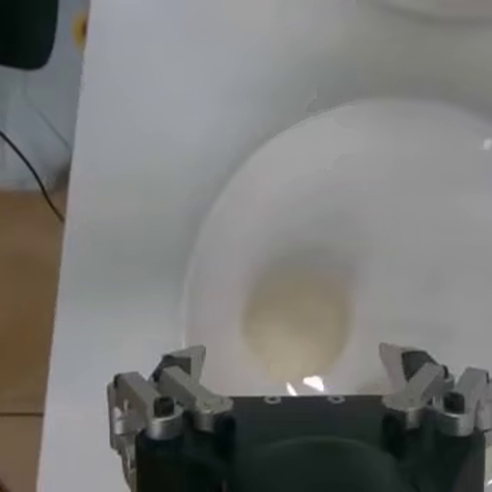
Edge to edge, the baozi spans 8 centimeters.
